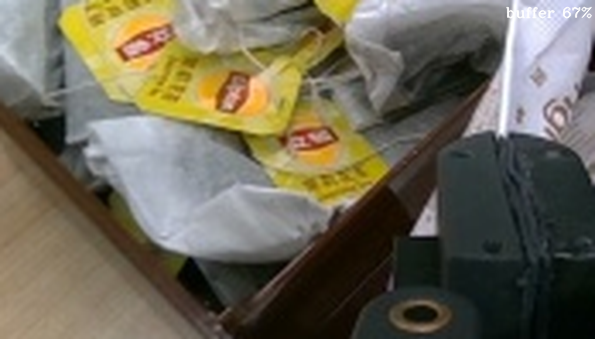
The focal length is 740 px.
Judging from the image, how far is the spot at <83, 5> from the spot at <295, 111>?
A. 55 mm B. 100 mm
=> A. 55 mm
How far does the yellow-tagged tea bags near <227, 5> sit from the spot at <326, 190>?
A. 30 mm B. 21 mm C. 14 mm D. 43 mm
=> D. 43 mm
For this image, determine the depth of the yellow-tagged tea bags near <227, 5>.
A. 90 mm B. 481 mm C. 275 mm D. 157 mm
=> D. 157 mm
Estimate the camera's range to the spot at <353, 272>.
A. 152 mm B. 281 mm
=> A. 152 mm
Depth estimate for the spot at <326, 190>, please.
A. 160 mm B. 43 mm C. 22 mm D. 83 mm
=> A. 160 mm
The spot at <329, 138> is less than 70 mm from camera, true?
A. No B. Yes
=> A. No
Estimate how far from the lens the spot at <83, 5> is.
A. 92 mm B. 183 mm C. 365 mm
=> B. 183 mm
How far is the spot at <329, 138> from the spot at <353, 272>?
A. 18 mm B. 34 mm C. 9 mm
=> B. 34 mm
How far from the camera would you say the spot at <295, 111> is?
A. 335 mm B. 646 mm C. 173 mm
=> C. 173 mm
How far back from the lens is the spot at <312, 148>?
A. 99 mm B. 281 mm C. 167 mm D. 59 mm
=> C. 167 mm
